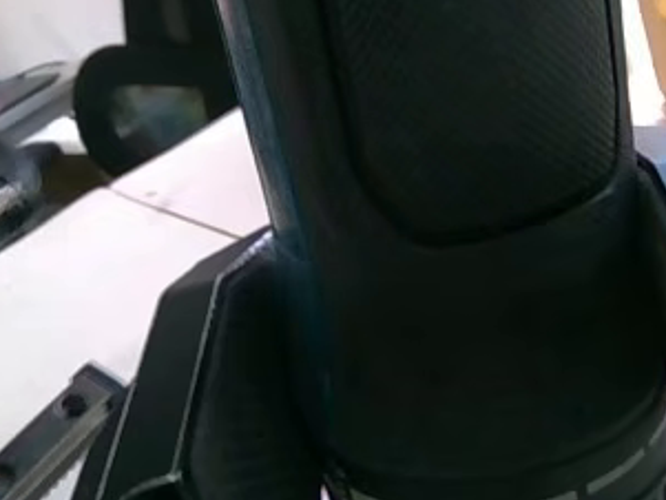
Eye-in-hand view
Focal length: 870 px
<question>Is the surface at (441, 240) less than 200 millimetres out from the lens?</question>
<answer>yes</answer>
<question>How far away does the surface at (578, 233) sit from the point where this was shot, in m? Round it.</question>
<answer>Its depth is about 0.07 metres.</answer>
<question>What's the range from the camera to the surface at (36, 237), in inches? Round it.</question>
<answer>Looks like 25 inches.</answer>
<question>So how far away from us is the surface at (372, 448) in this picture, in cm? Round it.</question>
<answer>Looks like 8 centimetres.</answer>
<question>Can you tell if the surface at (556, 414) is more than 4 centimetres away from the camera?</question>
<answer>yes</answer>
